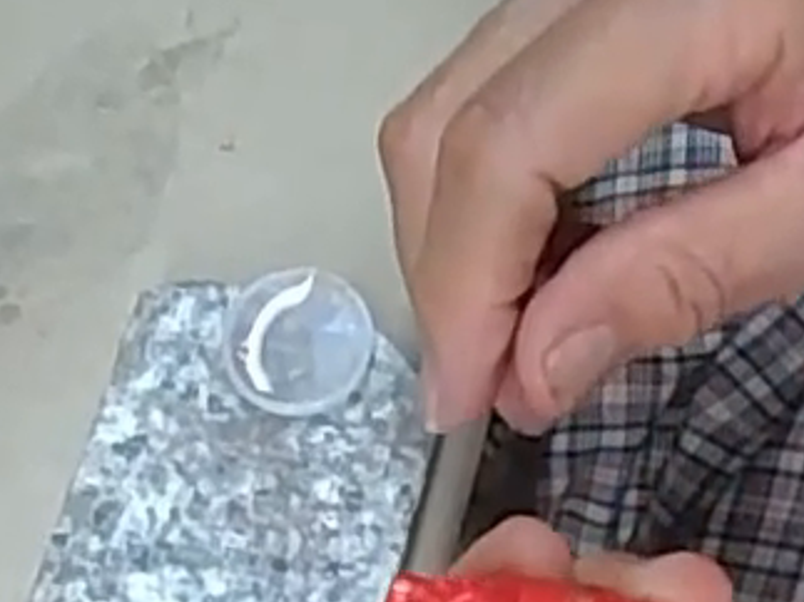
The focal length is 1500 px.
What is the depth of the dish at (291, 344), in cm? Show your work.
Opposite edges: (223, 344), (377, 344)
Actual span ≈ 2.8 cm
Span in pixels = 377 - 223 = 154 px
Depth = focal length * actual span / span in pixels = 1500 * 2.8 / 154 = 27.3 cm
